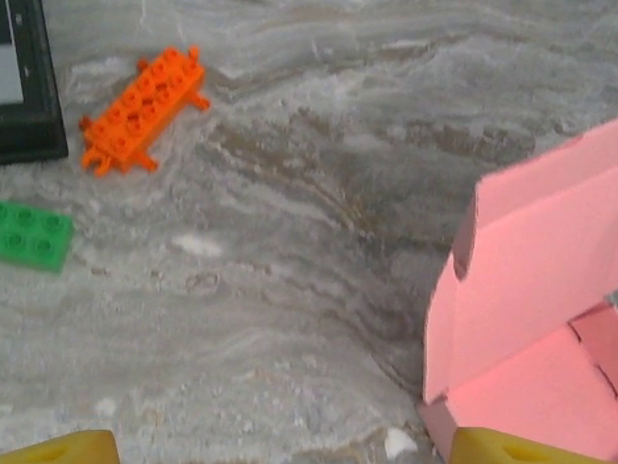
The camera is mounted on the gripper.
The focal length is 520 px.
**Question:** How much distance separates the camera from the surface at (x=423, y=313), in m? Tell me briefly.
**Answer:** The surface at (x=423, y=313) sits 0.365 m from the camera.

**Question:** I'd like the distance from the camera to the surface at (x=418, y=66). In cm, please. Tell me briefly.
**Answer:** Along the camera's viewing axis, the surface at (x=418, y=66) is 45.8 cm out.

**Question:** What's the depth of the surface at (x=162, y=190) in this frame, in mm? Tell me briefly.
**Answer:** The estimated depth of the surface at (x=162, y=190) from the camera is 346 mm.

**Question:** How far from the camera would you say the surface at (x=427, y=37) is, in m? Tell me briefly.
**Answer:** The distance from the camera to the surface at (x=427, y=37) is 0.476 m.

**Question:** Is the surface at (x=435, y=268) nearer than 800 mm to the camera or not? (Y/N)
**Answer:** Y.

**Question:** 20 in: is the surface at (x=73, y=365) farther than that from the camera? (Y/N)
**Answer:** N.

